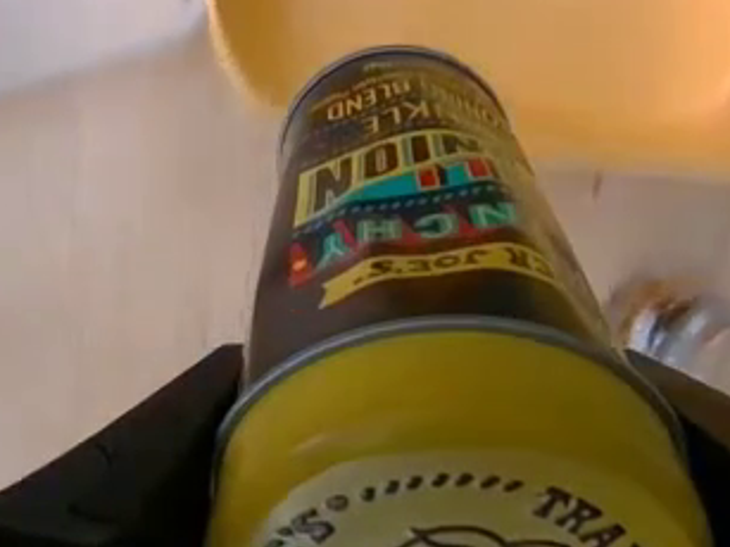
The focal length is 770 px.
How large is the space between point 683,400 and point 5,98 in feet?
0.785

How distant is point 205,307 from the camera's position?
278 mm

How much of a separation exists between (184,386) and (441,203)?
37 millimetres

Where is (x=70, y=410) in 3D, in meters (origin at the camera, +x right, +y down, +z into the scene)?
(-0.108, 0.050, 0.278)

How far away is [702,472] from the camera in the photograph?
78mm

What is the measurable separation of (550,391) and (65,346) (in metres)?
0.240

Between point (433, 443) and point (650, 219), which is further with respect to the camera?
point (650, 219)

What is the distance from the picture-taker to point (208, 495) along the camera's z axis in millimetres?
79

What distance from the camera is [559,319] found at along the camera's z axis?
7.6 cm

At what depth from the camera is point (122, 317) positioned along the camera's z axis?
274 millimetres

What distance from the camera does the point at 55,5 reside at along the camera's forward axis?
0.814ft

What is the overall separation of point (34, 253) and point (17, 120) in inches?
1.82

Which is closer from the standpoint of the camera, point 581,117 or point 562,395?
point 562,395

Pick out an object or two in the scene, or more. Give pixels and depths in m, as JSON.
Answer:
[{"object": "yellow lid", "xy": [450, 526], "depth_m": 0.069}]

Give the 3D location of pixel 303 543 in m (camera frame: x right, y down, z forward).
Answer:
(-0.006, 0.024, 0.070)

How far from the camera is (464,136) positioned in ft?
0.359

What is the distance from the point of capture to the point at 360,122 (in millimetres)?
116
